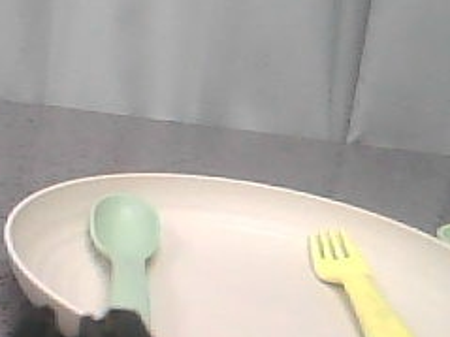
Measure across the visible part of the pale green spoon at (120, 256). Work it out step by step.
Actual size ≈ 2.8 cm
Opposite edges: (98, 256), (155, 256)
Size in pixels = 155 - 98 = 57 px
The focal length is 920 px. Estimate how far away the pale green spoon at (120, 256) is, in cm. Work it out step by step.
Depth = focal length · actual size / size in pixels = 920 · 2.8 / 57 = 45.2 cm
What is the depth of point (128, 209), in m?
0.47
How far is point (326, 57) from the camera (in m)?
0.77
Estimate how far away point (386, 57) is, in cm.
76.2
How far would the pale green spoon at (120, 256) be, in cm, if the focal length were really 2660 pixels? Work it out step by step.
Depth = focal length · actual size / size in pixels = 2660 · 2.8 / 57 = 130.7 cm
